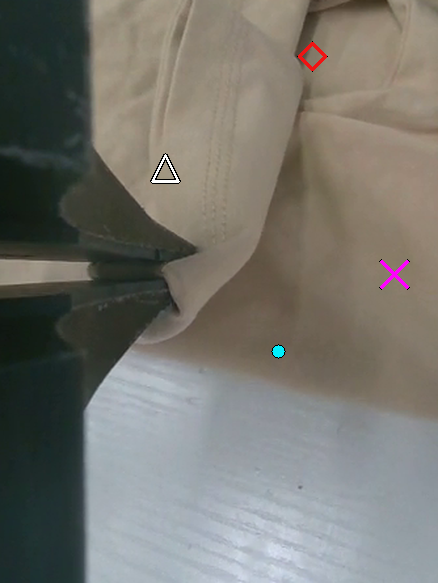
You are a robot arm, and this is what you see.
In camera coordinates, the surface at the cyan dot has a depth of 18.9 cm.
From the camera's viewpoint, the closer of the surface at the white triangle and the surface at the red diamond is the surface at the white triangle.
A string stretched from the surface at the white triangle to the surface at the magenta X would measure 9.0 cm.
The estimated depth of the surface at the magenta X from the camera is 18.4 cm.
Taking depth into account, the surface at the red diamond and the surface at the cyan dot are 13.0 cm apart.
